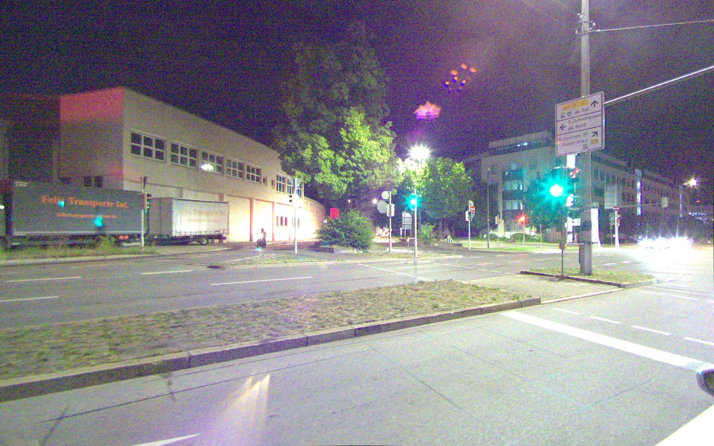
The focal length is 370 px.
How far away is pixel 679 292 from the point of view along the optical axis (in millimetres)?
9150

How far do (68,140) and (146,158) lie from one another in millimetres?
6084

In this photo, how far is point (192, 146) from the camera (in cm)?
3419

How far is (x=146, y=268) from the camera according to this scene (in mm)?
11856

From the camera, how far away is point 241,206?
42.0 metres

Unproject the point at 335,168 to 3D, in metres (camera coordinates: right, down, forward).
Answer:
(-1.55, -3.49, 23.30)

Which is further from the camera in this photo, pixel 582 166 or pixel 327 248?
pixel 582 166

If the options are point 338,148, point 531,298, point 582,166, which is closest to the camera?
point 531,298

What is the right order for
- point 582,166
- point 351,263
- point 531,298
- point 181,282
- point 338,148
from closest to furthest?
point 531,298, point 181,282, point 351,263, point 338,148, point 582,166

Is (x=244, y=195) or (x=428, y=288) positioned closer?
(x=428, y=288)

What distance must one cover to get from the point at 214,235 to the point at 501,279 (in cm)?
2913

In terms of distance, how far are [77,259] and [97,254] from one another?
310cm

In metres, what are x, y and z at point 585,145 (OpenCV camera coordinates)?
(7.42, -2.52, 12.03)

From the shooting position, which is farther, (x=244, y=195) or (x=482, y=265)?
(x=244, y=195)

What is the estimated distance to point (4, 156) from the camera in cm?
2910

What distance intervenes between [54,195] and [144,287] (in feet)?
58.7

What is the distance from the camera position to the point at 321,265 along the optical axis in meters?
14.1

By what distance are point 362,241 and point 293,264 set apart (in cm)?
1056

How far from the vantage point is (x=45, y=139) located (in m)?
29.5

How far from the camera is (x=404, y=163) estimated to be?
1872 inches

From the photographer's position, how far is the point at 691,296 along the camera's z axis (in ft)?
28.2

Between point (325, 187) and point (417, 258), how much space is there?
7335mm

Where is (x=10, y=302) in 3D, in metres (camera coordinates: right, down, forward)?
(-6.31, 1.33, 6.62)
